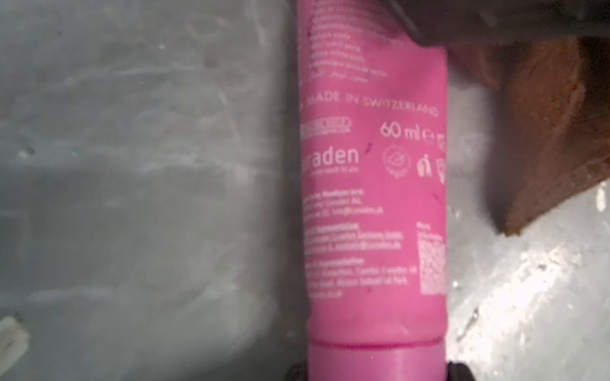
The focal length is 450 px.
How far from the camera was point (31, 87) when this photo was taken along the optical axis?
113 mm

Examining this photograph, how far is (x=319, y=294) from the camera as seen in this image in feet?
0.30

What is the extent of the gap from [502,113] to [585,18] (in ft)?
0.19

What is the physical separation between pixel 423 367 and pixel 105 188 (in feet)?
0.26

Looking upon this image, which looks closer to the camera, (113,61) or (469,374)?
(469,374)

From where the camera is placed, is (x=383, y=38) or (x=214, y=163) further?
(x=214, y=163)

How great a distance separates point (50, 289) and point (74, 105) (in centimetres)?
3.8

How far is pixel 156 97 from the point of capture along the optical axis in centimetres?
11.3

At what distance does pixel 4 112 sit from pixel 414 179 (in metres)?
0.09

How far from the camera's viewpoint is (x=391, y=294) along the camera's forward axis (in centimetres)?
8.5

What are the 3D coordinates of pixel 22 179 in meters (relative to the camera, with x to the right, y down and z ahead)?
(-0.060, -0.003, 0.111)

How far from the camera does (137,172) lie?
0.11 metres

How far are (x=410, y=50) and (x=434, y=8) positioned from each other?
13 millimetres

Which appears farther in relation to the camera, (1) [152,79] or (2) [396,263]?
(1) [152,79]

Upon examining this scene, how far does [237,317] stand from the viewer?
0.359 ft

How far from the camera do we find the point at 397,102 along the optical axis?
0.09 meters

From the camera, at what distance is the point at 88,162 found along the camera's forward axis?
0.11 meters

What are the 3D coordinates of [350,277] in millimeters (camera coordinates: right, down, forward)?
(9, 15, 87)

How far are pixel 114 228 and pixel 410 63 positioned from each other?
74 millimetres

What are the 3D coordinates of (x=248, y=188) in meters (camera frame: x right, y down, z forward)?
(-0.012, -0.001, 0.112)

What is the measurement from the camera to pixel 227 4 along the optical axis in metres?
0.12
